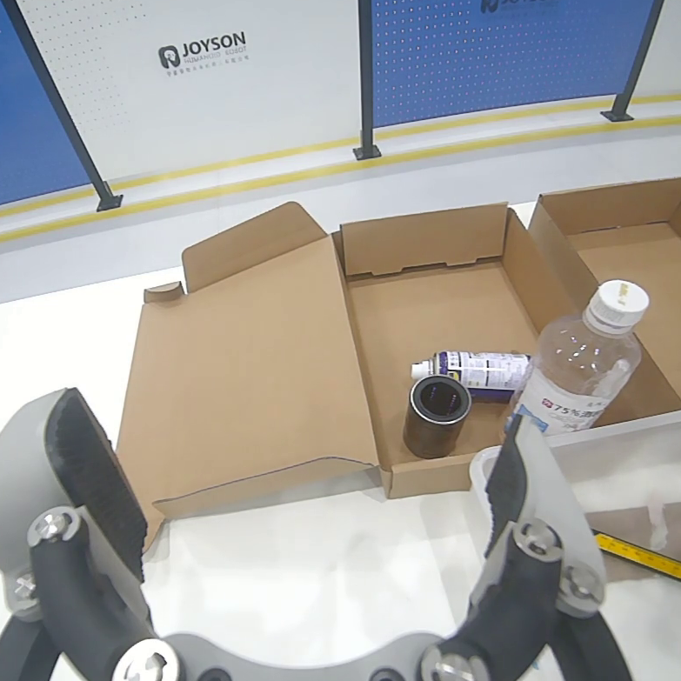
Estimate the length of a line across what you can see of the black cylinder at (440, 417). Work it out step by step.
True size: about 4.7 cm
Edge pixels: (407, 412), (464, 422)
Apparent size = sqrt((464 - 407)^2 + (422 - 412)^2) = 58 px
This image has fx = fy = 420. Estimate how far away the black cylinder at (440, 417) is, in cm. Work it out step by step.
Distance = focal length * true size / apparent size = 420 * 4.7 / 58 = 34.0 cm
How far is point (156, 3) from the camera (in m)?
1.679
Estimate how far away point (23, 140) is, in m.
2.041
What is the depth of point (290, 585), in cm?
35.5
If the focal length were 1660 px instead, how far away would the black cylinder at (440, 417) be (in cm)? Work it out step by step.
Distance = focal length * true size / apparent size = 1660 * 4.7 / 58 = 134.5 cm
